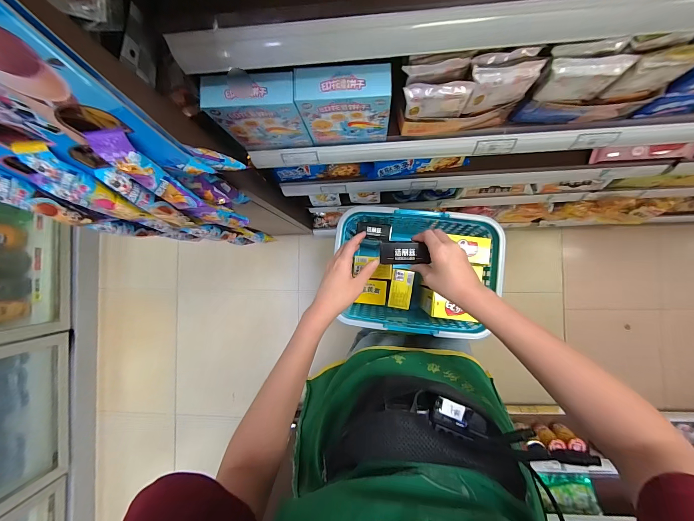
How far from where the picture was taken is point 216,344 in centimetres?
146.4

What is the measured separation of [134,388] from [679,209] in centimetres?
233.7

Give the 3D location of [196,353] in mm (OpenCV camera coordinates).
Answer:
(-707, 434, 1437)

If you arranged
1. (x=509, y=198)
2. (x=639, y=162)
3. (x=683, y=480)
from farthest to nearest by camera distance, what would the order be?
(x=509, y=198) → (x=639, y=162) → (x=683, y=480)

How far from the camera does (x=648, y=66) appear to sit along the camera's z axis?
35.8cm

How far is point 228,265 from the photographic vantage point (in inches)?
54.57

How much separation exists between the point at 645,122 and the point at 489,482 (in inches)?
22.15

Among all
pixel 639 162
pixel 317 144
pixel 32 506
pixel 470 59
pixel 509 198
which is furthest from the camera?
pixel 32 506

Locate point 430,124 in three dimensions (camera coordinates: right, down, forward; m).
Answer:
(0.126, -0.206, 0.463)

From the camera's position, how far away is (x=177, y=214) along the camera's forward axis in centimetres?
40.8

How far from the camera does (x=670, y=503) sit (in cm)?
23.4

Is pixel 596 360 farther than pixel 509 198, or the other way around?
pixel 596 360

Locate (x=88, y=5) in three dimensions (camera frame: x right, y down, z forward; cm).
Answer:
(-23.6, -23.3, 28.1)

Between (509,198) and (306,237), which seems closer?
(509,198)

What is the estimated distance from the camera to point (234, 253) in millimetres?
1379

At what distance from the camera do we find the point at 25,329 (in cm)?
121.4

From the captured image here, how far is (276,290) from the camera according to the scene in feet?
4.85

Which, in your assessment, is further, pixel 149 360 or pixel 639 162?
pixel 149 360

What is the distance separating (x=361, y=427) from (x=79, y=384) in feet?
4.96

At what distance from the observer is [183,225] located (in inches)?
17.27

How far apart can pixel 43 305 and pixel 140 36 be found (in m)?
1.40

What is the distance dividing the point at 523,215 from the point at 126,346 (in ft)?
5.89

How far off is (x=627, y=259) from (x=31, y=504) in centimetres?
266.7
